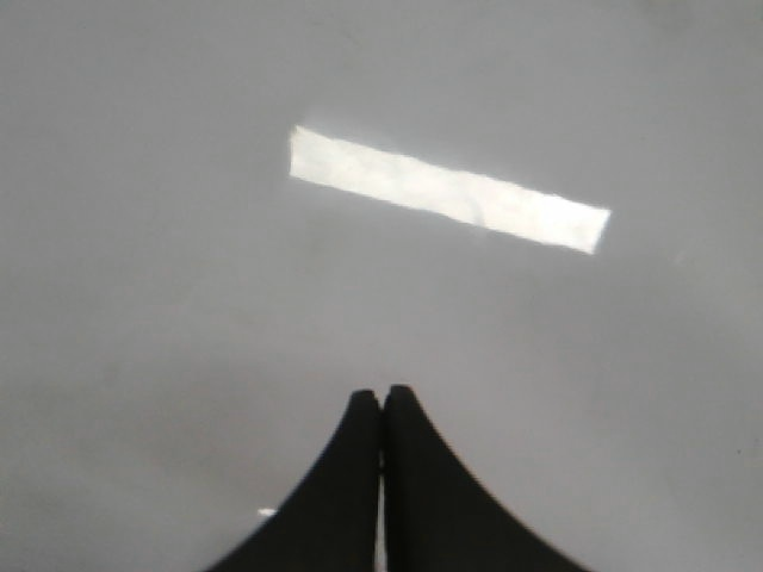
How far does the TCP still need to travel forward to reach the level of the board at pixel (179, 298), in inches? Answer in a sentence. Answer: Depth-wise, along the approach, the board at pixel (179, 298) lies in front of the fingers by 3.4 in.
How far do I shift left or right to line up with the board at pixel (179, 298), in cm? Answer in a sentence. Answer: To be in line with the board at pixel (179, 298), the fingertips should slide 7.0 cm left.
